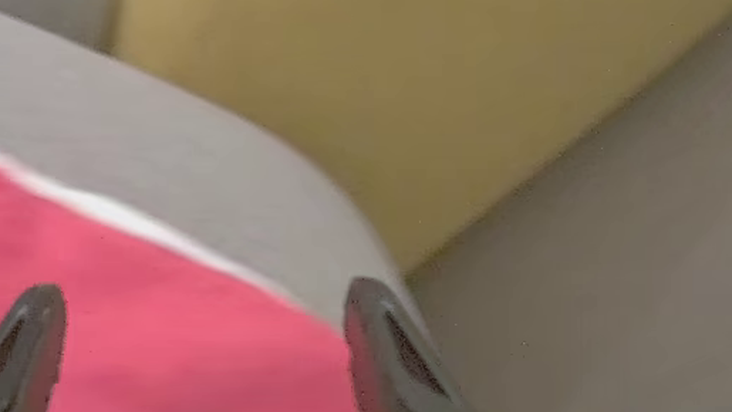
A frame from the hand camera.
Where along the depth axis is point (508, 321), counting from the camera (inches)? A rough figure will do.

22 in

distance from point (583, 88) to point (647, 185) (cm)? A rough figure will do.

8 cm

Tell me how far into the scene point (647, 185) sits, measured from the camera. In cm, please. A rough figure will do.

52 cm

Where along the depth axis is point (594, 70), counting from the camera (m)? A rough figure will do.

0.49 m

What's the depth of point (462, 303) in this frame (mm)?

598 mm

